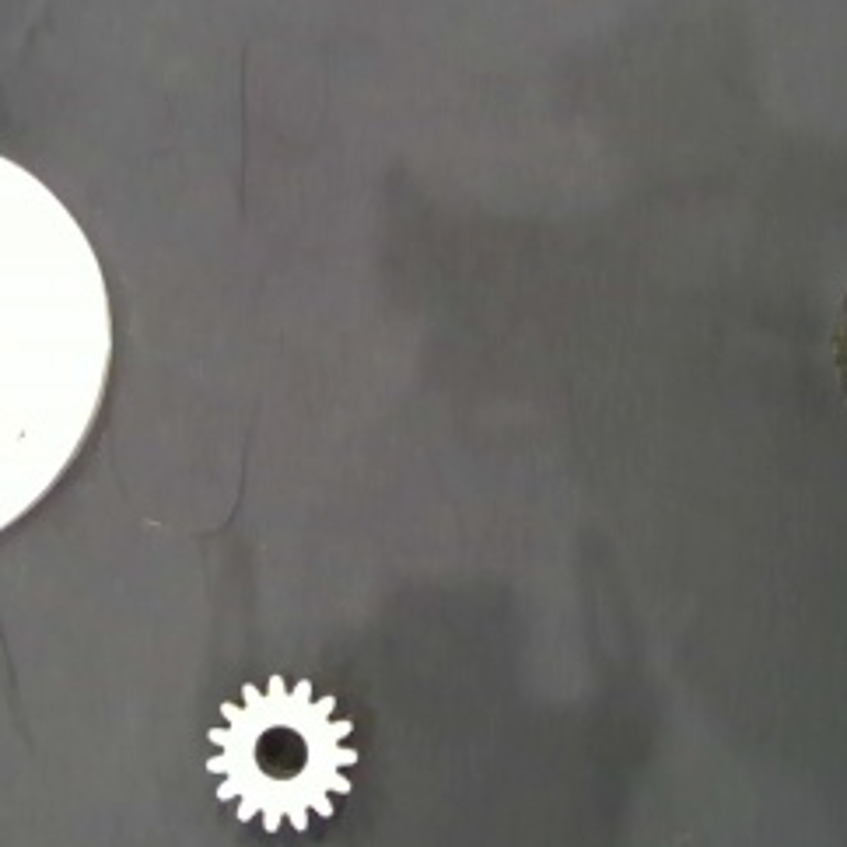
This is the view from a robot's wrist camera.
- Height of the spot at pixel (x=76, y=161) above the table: 0.0 inches
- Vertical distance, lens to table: 13.8 inches
